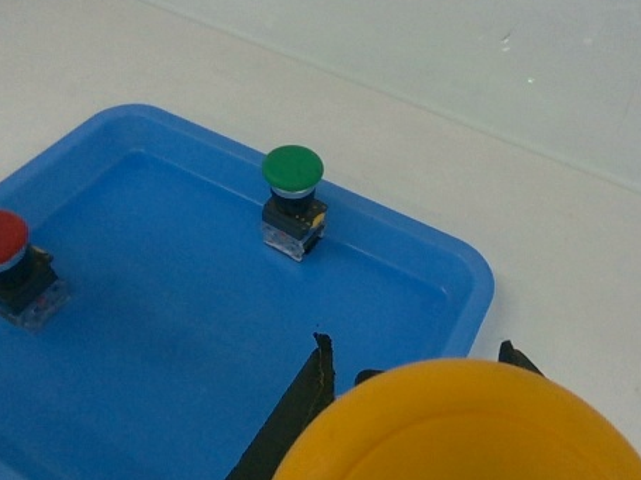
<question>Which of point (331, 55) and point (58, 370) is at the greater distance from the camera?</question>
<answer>point (331, 55)</answer>
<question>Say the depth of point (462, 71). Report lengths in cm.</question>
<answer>50.3 cm</answer>
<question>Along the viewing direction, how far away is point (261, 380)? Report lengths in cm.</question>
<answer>33.8 cm</answer>
